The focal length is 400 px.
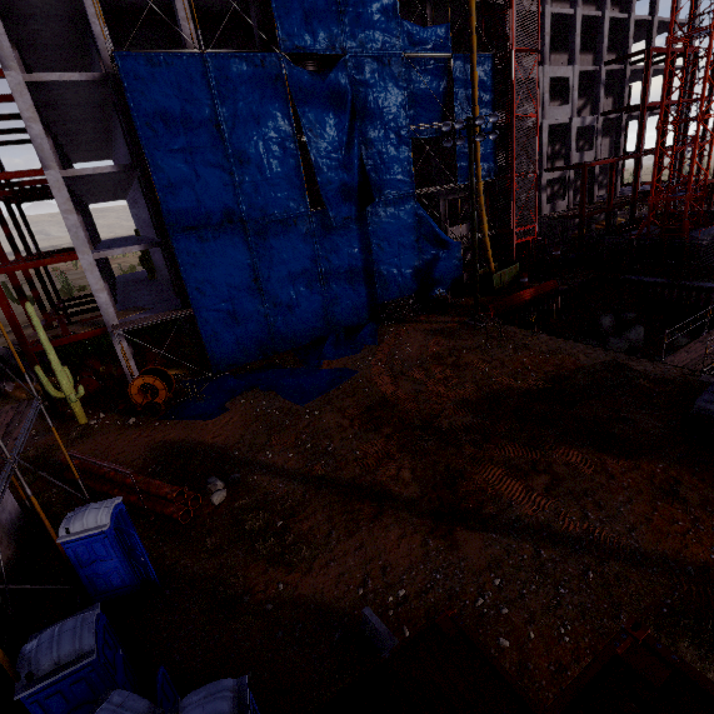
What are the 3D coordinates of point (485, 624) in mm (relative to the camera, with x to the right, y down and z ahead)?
(2726, 5662, 8594)

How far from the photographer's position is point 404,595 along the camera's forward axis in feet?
31.0

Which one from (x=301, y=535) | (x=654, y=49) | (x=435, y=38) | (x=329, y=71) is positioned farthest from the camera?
(x=654, y=49)

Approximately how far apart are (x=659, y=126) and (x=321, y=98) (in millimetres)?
24190

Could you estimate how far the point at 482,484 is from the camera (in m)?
12.3

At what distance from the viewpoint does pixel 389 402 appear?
1781 centimetres

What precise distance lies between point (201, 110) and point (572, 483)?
22731 millimetres

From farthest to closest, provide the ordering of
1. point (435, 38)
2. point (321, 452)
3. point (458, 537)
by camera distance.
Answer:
1. point (435, 38)
2. point (321, 452)
3. point (458, 537)

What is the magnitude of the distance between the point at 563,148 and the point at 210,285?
40113 millimetres

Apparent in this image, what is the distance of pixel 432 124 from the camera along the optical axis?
88.9 feet

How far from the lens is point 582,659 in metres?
7.75

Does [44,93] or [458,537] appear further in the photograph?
[44,93]

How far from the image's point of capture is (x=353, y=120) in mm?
23384

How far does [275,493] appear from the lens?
527 inches

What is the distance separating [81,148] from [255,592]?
130 feet

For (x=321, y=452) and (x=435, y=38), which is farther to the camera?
(x=435, y=38)

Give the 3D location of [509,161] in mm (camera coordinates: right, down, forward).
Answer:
(12594, -16135, 32716)

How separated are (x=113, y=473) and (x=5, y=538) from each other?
3161 mm

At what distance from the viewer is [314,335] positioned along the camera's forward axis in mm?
26261

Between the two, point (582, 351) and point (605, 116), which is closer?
point (582, 351)

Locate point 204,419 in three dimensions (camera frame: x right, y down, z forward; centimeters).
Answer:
(-713, 291, 1876)

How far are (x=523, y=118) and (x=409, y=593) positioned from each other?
111ft

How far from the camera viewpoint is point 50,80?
18.2 m
